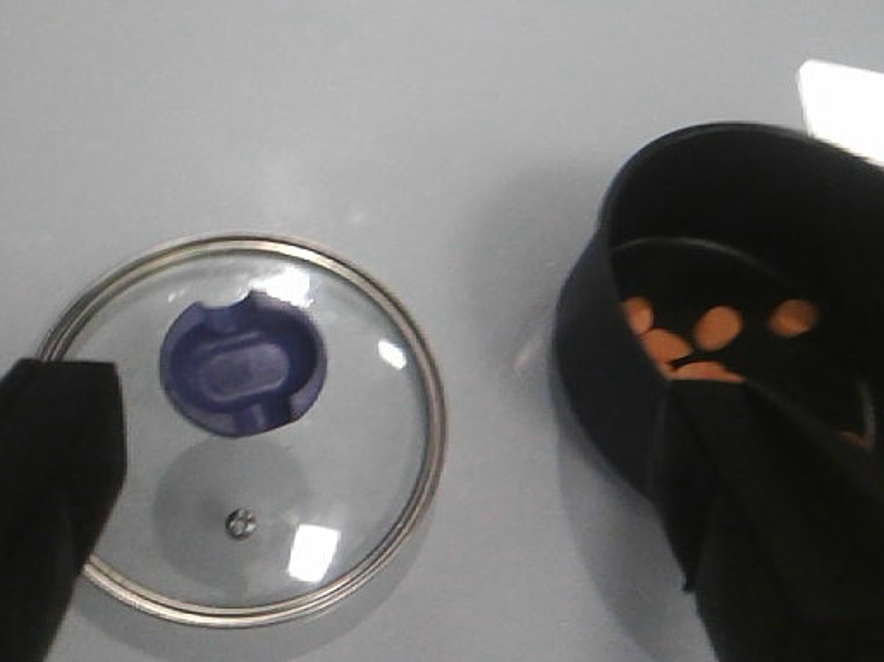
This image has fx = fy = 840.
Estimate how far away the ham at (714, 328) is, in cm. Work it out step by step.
Actual span ≈ 2.5 cm
Edge pixels: (698, 343), (735, 311)
Span in pixels = √((735 − 698)² + (343 − 311)²) = 49 px
Distance = focal length × actual span / span in pixels = 840 × 2.5 / 49 = 42.9 cm
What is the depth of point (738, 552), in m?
0.084
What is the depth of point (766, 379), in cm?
40.1
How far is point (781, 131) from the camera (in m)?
0.377
